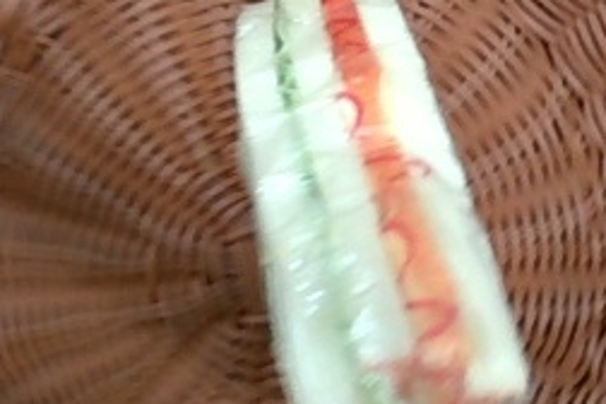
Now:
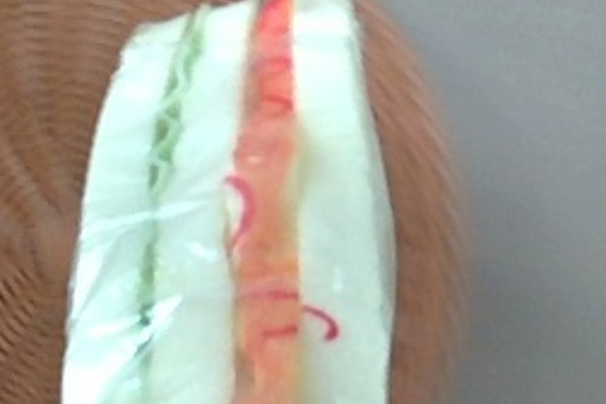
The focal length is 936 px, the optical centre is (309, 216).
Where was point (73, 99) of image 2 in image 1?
hidden
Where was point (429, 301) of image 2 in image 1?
out of view
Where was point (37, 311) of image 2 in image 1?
[221, 348]
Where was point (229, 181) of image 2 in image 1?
moved
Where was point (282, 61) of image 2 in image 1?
moved
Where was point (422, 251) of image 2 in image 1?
out of view
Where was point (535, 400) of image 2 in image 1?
out of view
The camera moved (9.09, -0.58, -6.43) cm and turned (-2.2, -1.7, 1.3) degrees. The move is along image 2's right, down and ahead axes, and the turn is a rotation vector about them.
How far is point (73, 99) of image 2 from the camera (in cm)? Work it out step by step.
Same point in image 1: hidden, so can't triangulate
Depth by eye ≈ 36.0 cm
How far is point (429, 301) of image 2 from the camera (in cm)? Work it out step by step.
Same point in image 1: out of view, so can't triangulate
Depth by eye ≈ 32.9 cm
